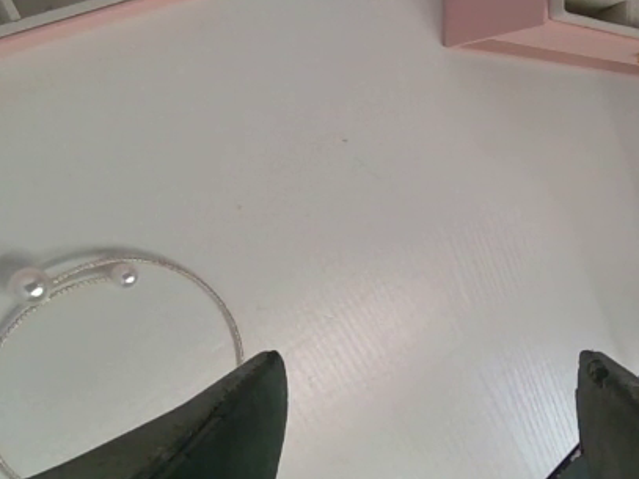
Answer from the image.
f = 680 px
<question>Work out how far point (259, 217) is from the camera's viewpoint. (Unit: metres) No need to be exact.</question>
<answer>About 0.34 m.</answer>
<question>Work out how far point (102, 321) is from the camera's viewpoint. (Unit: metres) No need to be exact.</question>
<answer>About 0.31 m.</answer>
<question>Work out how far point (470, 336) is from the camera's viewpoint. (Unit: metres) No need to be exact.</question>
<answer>About 0.41 m.</answer>
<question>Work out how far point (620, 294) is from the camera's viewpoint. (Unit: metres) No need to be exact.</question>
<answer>About 0.48 m.</answer>
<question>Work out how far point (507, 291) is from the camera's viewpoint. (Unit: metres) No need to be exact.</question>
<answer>About 0.42 m.</answer>
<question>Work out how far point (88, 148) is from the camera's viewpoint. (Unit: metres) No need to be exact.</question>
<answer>About 0.30 m.</answer>
